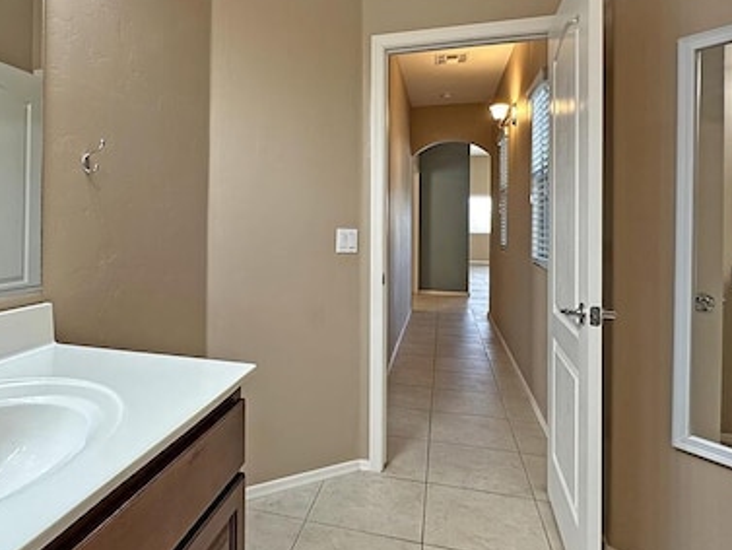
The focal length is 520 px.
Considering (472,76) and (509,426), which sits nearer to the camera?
(509,426)

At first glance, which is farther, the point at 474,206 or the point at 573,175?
the point at 474,206

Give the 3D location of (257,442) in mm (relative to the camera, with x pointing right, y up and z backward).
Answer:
(-489, -705, -2272)

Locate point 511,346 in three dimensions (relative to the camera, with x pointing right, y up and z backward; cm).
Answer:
(118, -57, -477)

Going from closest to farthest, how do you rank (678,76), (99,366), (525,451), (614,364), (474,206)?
1. (99,366)
2. (678,76)
3. (614,364)
4. (525,451)
5. (474,206)

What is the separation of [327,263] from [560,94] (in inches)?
46.3

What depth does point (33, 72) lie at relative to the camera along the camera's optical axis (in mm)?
1104

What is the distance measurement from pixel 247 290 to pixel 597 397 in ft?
4.22

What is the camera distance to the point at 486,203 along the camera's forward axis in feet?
35.6

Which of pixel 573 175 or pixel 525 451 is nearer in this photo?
pixel 573 175

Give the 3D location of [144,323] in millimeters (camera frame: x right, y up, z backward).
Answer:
(-716, -152, -1592)

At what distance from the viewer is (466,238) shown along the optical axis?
28.5 ft

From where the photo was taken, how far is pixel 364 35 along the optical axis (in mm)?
2378

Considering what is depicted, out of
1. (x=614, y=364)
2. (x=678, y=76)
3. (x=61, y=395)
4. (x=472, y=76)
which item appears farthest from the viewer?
(x=472, y=76)

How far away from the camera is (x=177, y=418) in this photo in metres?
0.83

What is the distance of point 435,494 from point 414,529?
29 centimetres

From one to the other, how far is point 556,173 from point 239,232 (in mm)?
1311

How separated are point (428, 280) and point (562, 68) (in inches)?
269

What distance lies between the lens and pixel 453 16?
2.32 metres

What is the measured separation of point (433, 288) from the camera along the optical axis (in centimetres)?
885

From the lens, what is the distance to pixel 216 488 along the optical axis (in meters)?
0.97

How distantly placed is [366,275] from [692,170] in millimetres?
1291

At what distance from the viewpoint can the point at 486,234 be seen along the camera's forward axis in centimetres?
1101
